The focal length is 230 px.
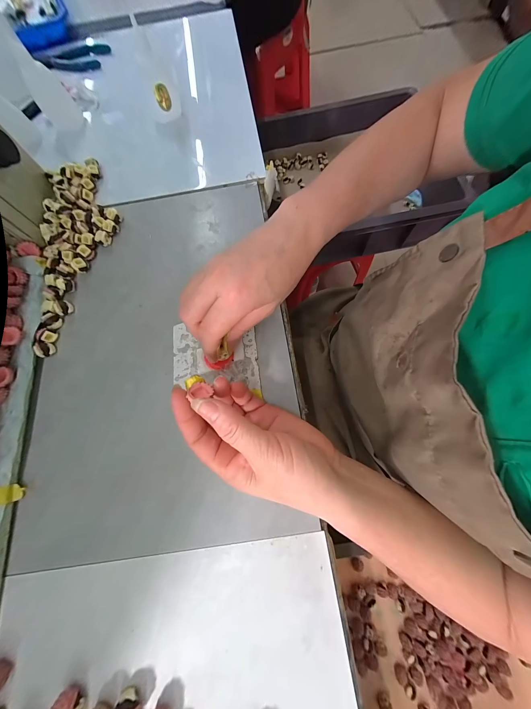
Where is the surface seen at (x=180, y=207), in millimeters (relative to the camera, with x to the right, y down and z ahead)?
(-109, -188, 298)

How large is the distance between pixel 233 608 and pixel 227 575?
0.072ft

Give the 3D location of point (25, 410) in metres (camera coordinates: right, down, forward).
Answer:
(-0.240, 0.056, 0.233)

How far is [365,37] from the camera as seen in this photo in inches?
59.12

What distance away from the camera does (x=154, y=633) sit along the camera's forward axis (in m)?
0.189

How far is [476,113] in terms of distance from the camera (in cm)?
19.3

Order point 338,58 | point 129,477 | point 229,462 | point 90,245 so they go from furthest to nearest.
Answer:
point 338,58 > point 90,245 > point 129,477 > point 229,462

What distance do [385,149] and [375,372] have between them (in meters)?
0.205

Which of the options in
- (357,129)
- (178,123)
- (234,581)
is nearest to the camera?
(234,581)

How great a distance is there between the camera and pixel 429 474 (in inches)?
6.88

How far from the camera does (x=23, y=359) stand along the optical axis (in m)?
0.244

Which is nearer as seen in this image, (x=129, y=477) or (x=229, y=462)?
(x=229, y=462)

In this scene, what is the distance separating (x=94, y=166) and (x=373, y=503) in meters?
0.500

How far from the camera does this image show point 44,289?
10.54 inches

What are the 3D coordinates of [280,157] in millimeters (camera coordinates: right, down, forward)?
(45, -603, 714)

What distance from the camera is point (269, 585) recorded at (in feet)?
0.638

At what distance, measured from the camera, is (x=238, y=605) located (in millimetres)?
191

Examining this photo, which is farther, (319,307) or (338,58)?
(338,58)

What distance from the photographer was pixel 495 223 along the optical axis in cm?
15.1

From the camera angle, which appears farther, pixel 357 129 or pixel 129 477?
pixel 357 129

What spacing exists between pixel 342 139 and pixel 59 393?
3.028ft

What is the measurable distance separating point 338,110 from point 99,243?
74.1 cm

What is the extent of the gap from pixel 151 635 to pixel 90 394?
0.214 meters
